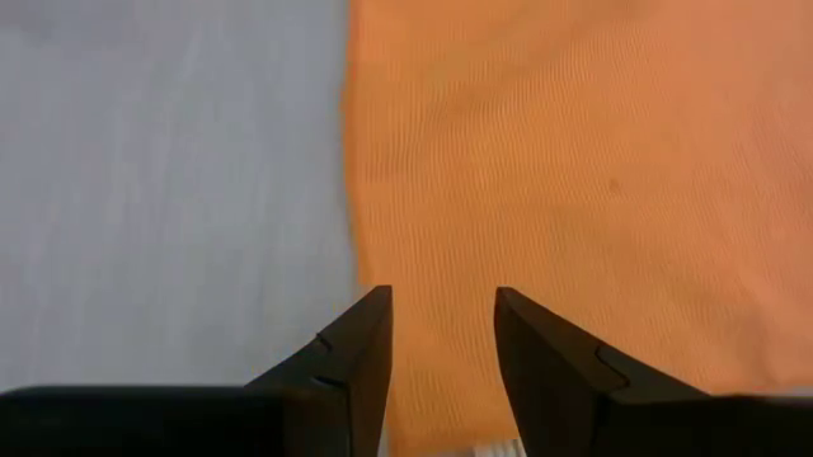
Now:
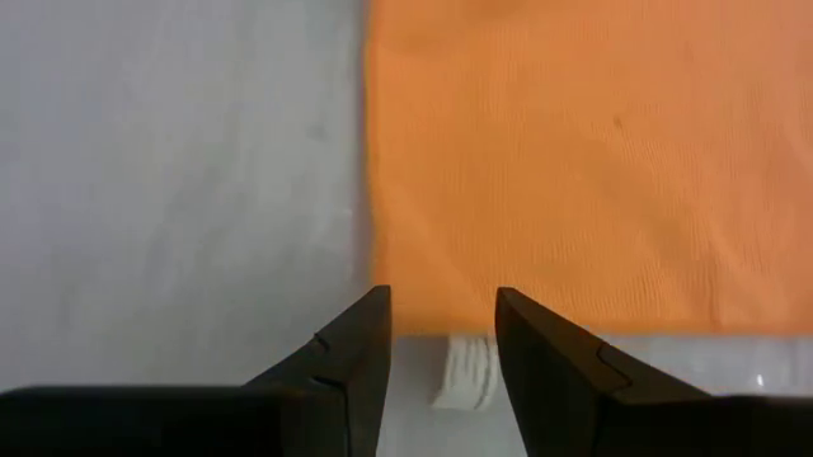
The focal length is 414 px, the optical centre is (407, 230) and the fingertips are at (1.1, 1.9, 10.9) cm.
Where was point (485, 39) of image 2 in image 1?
[464, 136]
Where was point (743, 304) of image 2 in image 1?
[800, 352]
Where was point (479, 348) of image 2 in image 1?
[509, 455]
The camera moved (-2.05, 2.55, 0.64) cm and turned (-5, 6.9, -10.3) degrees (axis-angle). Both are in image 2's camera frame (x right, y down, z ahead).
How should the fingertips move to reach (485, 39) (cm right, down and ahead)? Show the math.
Same point in image 1: (464, 136)
Lens distortion: small
Corrected for the turn = (464, 136) rotated by (5, -6.9, 10.3) degrees = (434, 106)
Shift in y = 106 − 39 = 67 px
Pixels from centre = 106 − 230 = -124 px
Depth = (focal length × move down − pixels from centre × move ahead) ÷ shift = (414 × 2.55 − (-124) × 0.64) ÷ 67 = (1055.7 − (-79.36)) ÷ 67 = 1135.06 ÷ 67 = 16.9 cm
Right of the camera = (x − centre x) × depth ÷ focal length = (485 − 407) × 16.9 ÷ 414 = 3.2 cm
Down from the camera = (y − centre y) × depth ÷ focal length = (39 − 230) × 16.9 ÷ 414 = -7.8 cm
From the fingertips = (right, down, depth) − fingertips = (3.2, -7.8, 16.9) − (1.1, 1.9, 10.9) = (2.1, -9.7, 6.0) cm
Between the fingers? no
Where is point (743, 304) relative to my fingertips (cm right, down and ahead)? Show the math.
Same point in image 1: (800, 352)
Lens distortion: small
Corrected for the turn = (800, 352) rotated by (5, -6.9, 10.3) degrees = (686, 360)
Shift in x = 686 − 743 = -57 px
Pixels from centre = 686 − 407 = 279 px
Depth = (focal length × move right − pixels from centre × move ahead) ÷ shift = (414 × (-2.05) − 279 × 0.64) ÷ (-57) = (-848.7 − 178.56) ÷ (-57) = -1027.26 ÷ (-57) = 18.0 cm
Right of the camera ≈ 14.8 cm
Down from the camera ≈ 3.3 cm
From the fingertips = (right, down, depth) − fingertips = (14.8, 3.3, 18.0) − (1.1, 1.9, 10.9) = (13.7, 1.4, 7.1) cm
Between the fingers? no
